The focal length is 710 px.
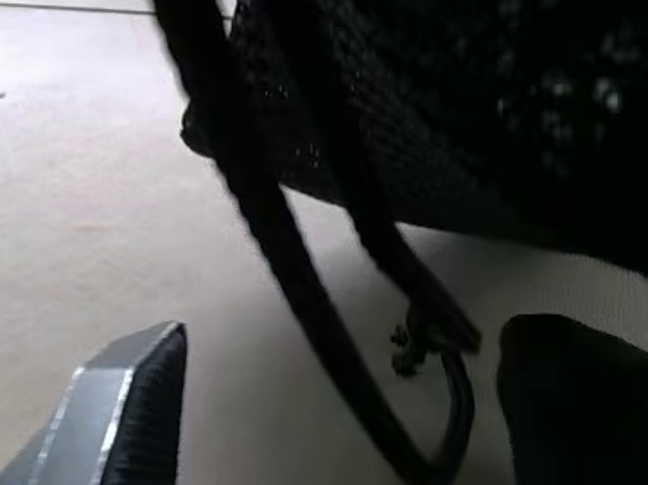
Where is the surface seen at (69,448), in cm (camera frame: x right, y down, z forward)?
(-2.4, 2.0, 6.6)

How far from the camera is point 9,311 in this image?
18.2 centimetres

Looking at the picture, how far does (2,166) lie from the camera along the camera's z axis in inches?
9.20

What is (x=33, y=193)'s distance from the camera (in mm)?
218

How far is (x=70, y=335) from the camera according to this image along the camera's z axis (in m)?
0.17

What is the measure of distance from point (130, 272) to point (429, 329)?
90mm

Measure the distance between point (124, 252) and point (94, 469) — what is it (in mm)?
131

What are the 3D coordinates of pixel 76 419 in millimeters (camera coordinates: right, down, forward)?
(-25, 18, 70)

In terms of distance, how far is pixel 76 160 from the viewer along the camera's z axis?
226 mm

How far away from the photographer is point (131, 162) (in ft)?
0.71

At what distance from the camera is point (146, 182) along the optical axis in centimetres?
20.8

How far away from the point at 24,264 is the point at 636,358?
0.17m

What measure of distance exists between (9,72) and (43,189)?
90 mm

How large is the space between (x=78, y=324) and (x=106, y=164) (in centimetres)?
6.5

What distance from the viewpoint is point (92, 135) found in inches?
9.18

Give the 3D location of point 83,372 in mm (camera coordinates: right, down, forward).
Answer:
(-27, 15, 78)

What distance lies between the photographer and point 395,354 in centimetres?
12.4
